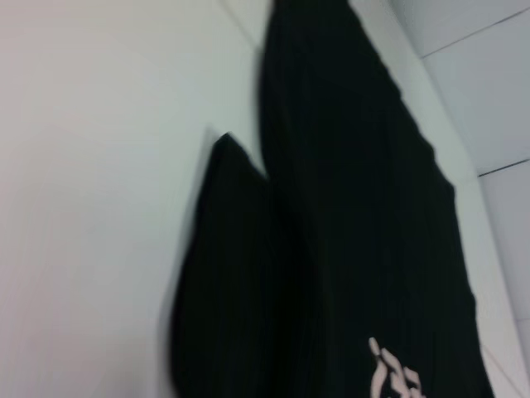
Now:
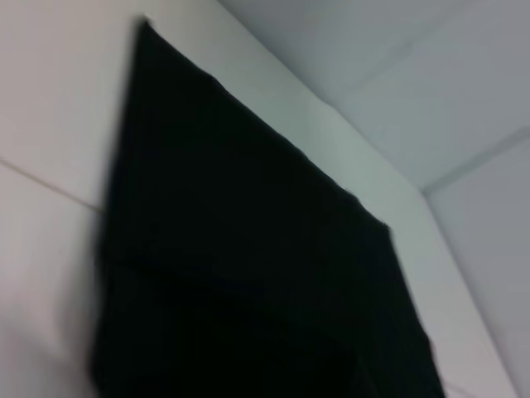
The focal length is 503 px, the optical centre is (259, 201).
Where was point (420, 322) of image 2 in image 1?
[468, 281]
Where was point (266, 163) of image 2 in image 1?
[374, 87]
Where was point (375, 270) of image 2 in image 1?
[441, 220]
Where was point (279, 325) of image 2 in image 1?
[372, 222]
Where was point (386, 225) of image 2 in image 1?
[452, 185]
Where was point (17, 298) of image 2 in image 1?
[211, 98]
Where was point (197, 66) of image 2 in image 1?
out of view
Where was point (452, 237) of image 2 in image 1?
[501, 225]
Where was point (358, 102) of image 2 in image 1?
[450, 69]
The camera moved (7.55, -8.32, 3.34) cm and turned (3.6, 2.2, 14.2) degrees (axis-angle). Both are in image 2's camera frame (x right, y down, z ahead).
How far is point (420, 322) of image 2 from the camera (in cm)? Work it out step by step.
In image 1: (468, 281)
Lens distortion: small
Without the rotation = (468, 281) rotated by (-3.6, -2.2, -14.2) degrees = (464, 261)
Parallax in y = 261 − 322 = -61 px
Pixels from centre = 261 − 201 = 60 px
Depth = (focal length × move down − pixels from centre × move ahead) / parallax = (503 × (-8.32) − 60 × 3.34) / (-61) = (-4184.96 − 200.4) / (-61) = -4385.36 / (-61) = 71.9 cm
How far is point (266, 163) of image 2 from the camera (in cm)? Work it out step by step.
In image 1: (374, 87)
Lens distortion: small
Without the rotation = (374, 87) rotated by (-3.6, -2.2, -14.2) degrees = (326, 98)
Parallax in y = 98 − 163 = -65 px
Pixels from centre = 98 − 201 = -103 px
Depth = (focal length × move down − pixels from centre × move ahead) / parallax = (503 × (-8.32) − (-103) × 3.34) / (-65) = (-4184.96 − (-344.02)) / (-65) = -3840.94 / (-65) = 59.1 cm
